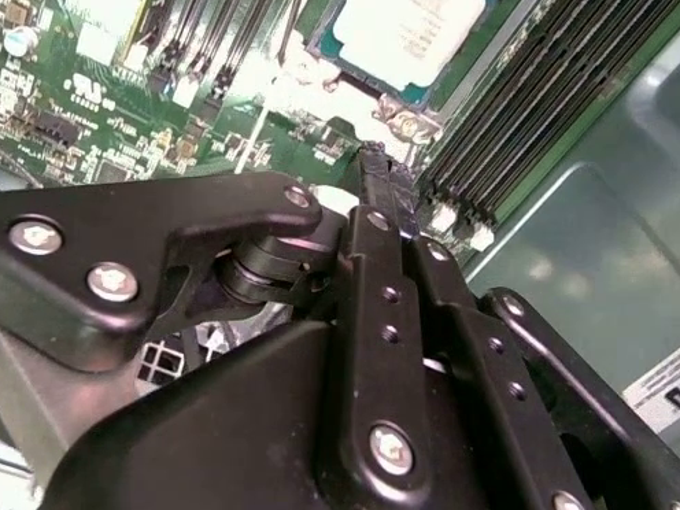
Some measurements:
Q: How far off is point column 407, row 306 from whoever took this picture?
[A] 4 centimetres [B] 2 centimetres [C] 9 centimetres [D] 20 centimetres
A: C
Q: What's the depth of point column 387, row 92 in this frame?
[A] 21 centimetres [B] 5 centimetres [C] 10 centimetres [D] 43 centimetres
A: A
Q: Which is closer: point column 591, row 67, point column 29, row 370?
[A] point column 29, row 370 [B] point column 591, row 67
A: A
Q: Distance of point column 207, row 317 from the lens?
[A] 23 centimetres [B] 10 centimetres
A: B
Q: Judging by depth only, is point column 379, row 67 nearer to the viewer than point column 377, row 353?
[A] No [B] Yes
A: A
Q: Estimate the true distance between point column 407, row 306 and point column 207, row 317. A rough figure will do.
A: 4 centimetres.
